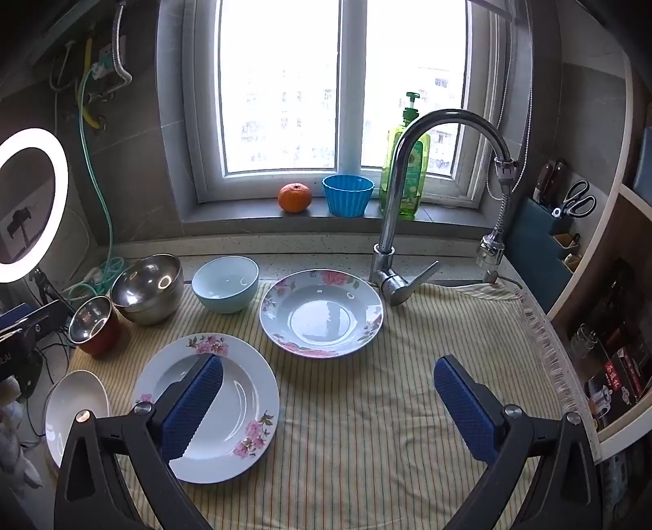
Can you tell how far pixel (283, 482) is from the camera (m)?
About 0.205m.
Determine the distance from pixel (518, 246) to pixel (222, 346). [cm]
It comes to 67.5cm.
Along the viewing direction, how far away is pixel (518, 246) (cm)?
That's 49.7cm.
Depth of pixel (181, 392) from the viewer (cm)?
The depth is 7.1cm.
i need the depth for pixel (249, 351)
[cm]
Maybe 30.4cm.
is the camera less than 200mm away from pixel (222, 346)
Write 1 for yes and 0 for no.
0
